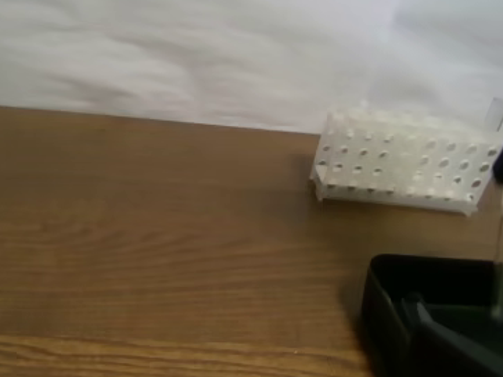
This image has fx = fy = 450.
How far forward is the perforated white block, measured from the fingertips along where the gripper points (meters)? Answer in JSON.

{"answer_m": 0.363}

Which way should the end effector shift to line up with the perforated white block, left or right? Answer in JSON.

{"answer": "right"}

